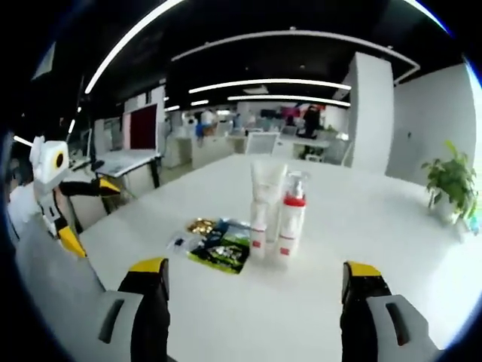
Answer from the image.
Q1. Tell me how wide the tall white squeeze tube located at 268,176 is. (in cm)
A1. 4.8 centimetres

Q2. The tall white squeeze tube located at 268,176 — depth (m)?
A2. 0.257 metres

